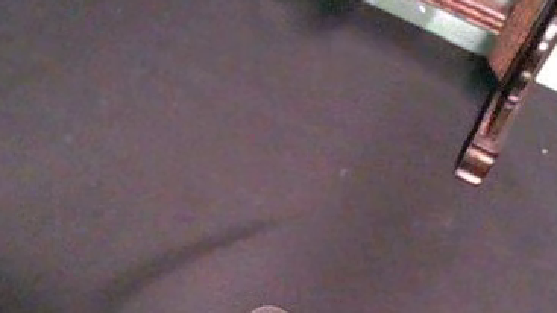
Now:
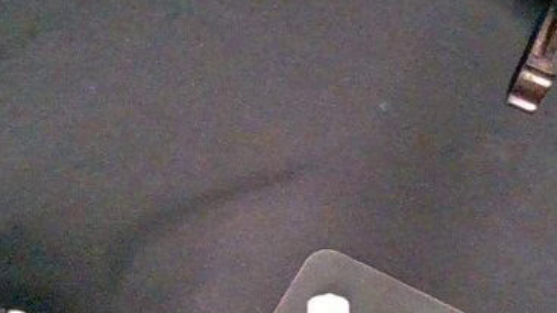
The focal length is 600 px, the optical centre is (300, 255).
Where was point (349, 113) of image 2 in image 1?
[310, 177]
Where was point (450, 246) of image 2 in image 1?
[394, 308]
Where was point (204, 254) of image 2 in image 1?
[167, 305]
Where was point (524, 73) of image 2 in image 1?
[470, 151]
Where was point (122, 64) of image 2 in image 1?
[99, 118]
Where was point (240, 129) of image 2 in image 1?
[207, 188]
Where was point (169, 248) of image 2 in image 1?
[134, 298]
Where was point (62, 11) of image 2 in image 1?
[45, 63]
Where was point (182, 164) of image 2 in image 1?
[151, 218]
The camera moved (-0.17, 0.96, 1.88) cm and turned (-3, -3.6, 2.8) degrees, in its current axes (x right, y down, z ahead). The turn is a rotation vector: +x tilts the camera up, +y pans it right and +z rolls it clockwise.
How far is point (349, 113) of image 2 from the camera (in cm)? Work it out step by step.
Same point in image 1: (310, 177)
Lens distortion: small
Without the rotation = (310, 177) rotated by (3, 3.6, -2.8) degrees = (343, 143)
Disparity in y = 143 - 113 = 30 px
Pixels from centre = 143 - 255 = -112 px
Depth = (focal length × move down - pixels from centre × move ahead) / disparity = (600 × 0.96 - (-112) × 1.88) / 30 = (576 - (-210.56)) / 30 = 786.56 / 30 = 26.2 cm
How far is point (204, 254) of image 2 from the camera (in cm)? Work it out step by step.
Same point in image 1: (167, 305)
Lens distortion: small
Without the rotation = (167, 305) rotated by (3, 3.6, -2.8) degrees = (208, 278)
Disparity in y = 278 - 254 = 24 px
Pixels from centre = 278 - 255 = 23 px
Depth = (focal length × move down - pixels from centre × move ahead) / disparity = (600 × 0.96 - 23 × 1.88) / 24 = (576 - 43.24) / 24 = 532.76 / 24 = 22.2 cm
